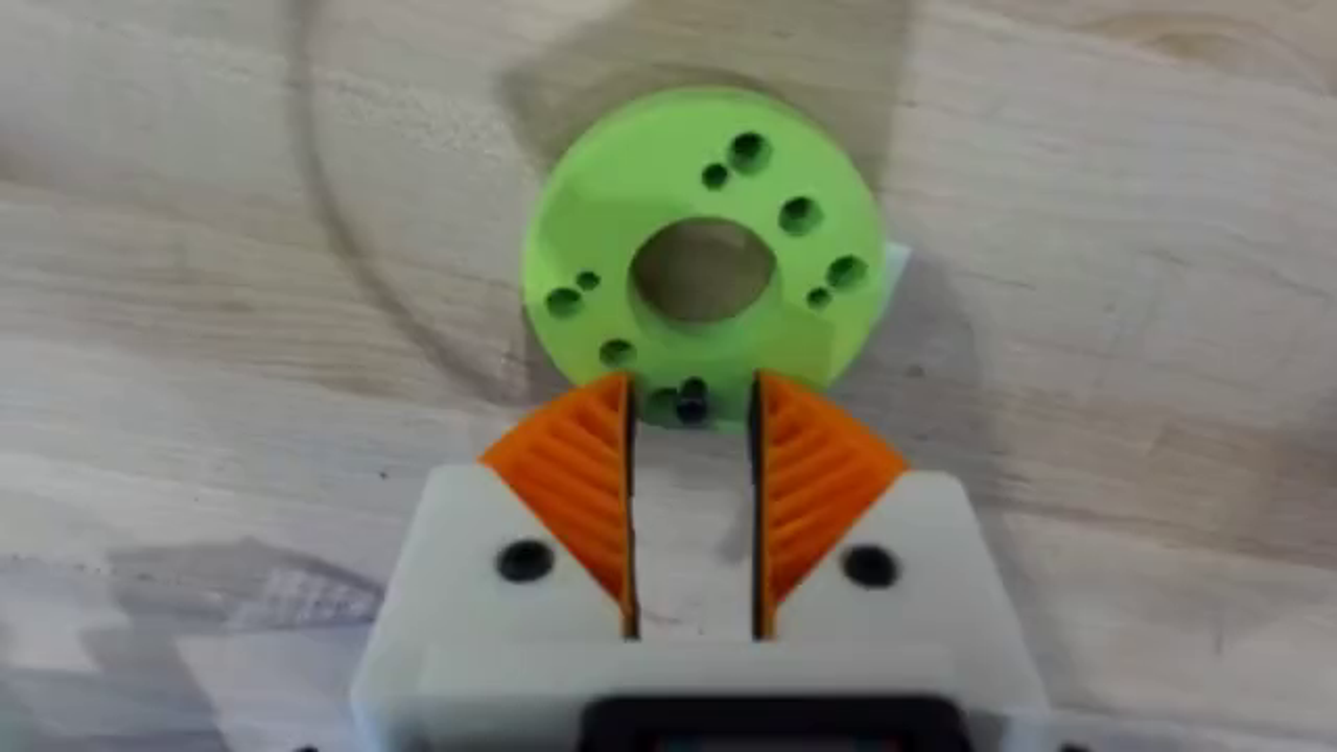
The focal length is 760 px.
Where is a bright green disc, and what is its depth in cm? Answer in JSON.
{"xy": [702, 153], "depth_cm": 17.1}
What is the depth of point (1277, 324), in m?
0.22
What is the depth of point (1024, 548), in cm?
25.9
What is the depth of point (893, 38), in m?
0.18
